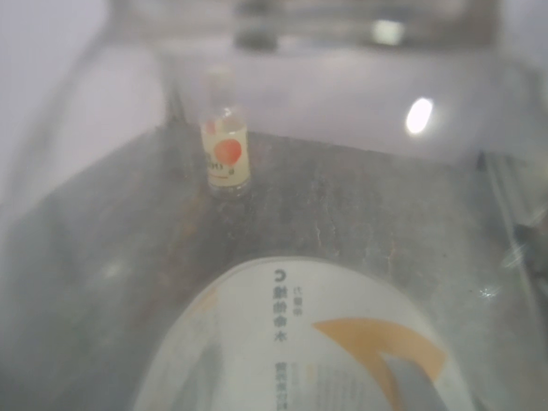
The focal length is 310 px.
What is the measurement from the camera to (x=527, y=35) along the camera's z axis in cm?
45.8

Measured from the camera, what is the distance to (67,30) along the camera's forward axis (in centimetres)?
57.8

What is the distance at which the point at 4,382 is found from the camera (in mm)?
306

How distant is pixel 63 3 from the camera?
0.562 m
